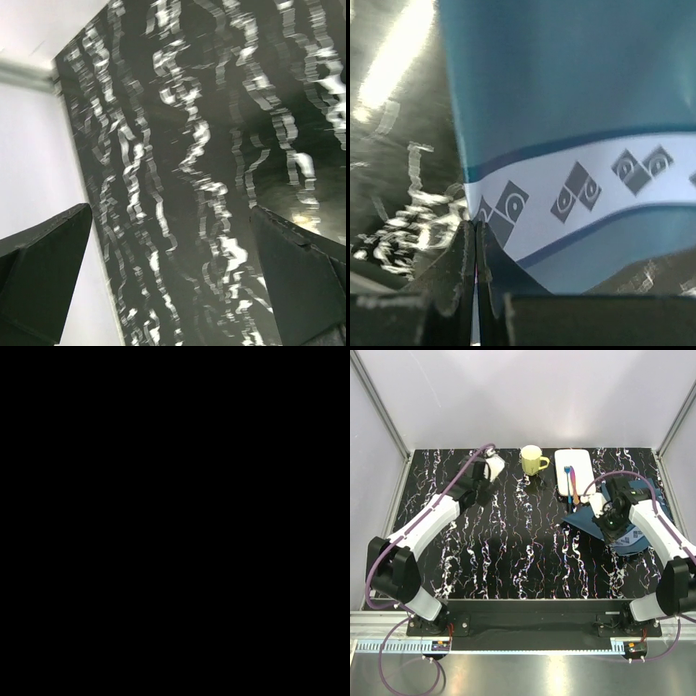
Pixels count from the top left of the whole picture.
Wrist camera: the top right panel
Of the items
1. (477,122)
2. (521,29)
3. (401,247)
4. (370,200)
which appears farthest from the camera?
(401,247)

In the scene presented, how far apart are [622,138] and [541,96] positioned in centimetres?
6.5

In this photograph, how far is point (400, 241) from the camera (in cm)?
28.5

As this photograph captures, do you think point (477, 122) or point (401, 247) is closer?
point (477, 122)

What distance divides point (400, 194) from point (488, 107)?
96 millimetres

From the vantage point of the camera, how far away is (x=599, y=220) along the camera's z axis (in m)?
0.27

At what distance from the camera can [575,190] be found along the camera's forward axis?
0.26m

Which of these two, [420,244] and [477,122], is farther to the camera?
[420,244]

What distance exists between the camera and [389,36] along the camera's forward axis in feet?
0.66

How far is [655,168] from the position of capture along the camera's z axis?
0.890ft

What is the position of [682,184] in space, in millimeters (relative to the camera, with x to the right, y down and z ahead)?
(117, 8, 284)

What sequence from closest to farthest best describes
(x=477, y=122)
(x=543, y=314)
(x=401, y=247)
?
(x=543, y=314)
(x=477, y=122)
(x=401, y=247)

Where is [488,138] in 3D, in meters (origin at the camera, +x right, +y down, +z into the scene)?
(-0.022, -0.022, 0.231)

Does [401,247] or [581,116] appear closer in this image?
[581,116]

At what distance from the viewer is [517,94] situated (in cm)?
22.2

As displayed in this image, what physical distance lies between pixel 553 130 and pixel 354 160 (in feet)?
0.45

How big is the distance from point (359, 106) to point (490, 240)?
0.15 metres

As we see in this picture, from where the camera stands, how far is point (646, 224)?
298 millimetres

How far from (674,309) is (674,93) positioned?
0.23m

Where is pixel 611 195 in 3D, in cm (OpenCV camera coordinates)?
(6.2, 1.6, 26.9)

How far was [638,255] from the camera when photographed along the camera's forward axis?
1.038ft

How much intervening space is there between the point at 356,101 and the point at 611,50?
6.15 inches

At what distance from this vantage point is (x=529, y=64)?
21.5 cm
